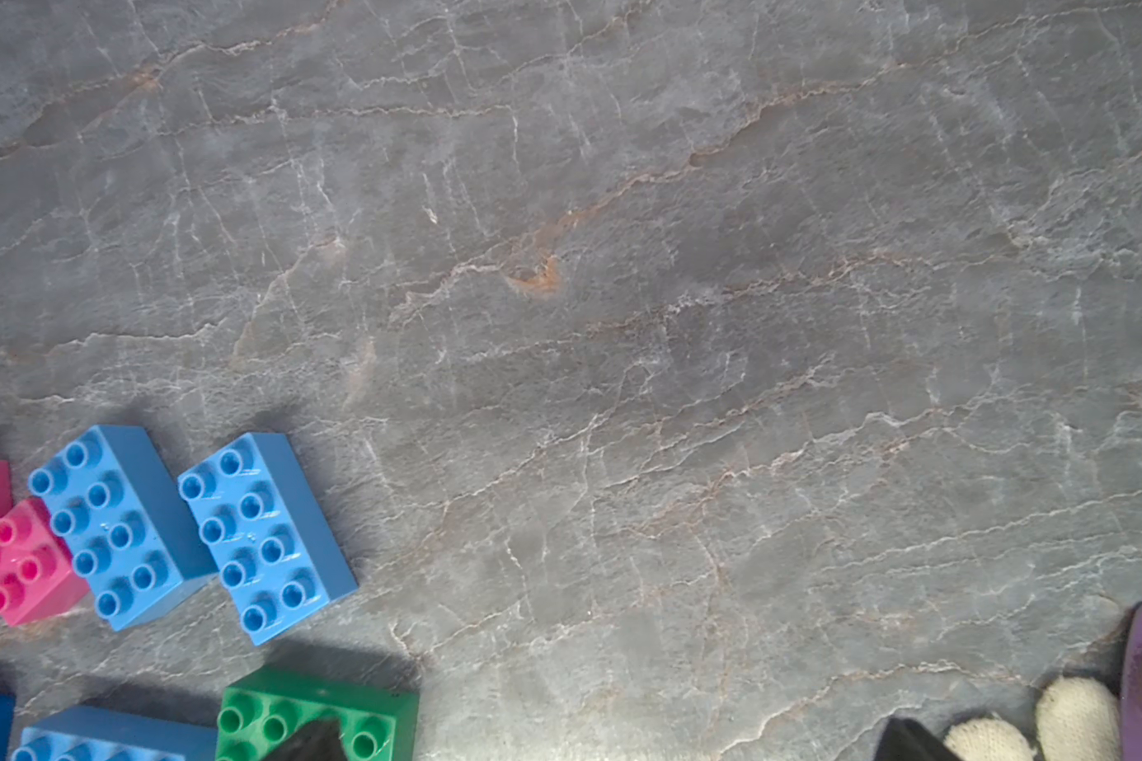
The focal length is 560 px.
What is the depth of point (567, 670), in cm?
20.3
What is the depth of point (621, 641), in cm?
20.2
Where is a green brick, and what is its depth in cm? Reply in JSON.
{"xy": [273, 700], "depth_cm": 19.4}
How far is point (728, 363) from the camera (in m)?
0.20
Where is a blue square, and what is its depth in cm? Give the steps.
Position in the image: (246, 490)
Endpoints: (224, 447), (306, 618)
Apparent span = sqrt((306 - 224)**2 + (618 - 447)**2) = 190 px
True span ~ 6.3 cm
Distance = focal length * true span / apparent span = 560 * 6.3 / 190 = 18.6 cm
